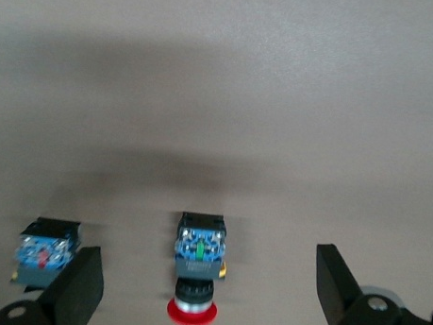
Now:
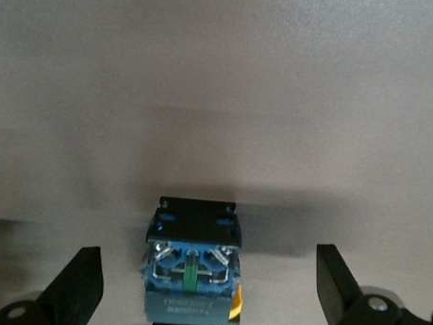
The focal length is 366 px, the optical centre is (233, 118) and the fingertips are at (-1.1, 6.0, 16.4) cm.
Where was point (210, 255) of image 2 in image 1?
[210, 238]
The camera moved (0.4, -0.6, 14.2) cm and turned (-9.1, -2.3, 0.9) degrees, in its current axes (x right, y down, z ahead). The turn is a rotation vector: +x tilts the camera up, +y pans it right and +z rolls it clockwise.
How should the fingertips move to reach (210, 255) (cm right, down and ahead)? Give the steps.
Same point in image 1: (210, 238)
Lens distortion: small
With the camera's turn undone = (210, 238) rotated by (9.1, 2.3, -0.9) degrees = (227, 176)
Shift in y = 176 − 255 = -79 px
Pixels from centre = 176 − 118 = 58 px
Depth = (focal length × move down − pixels from centre × move ahead) / shift = (366 × (-0.6) − 58 × 14.2) / (-79) = (-219.6 − 823.6) / (-79) = -1043.2 / (-79) = 13.2 cm
Right of the camera = (x − centre x) × depth / focal length = (210 − 233) × 13.2 / 366 = -0.8 cm
Down from the camera = (y − centre y) × depth / focal length = (255 − 118) × 13.2 / 366 = 4.9 cm
From the fingertips = (right, down, depth) − fingertips = (-0.8, 4.9, 13.2) − (-1.1, 6.0, 16.4) = (0.3, -1.1, -3.2) cm
Would the fingertips close on that exact spot? maybe
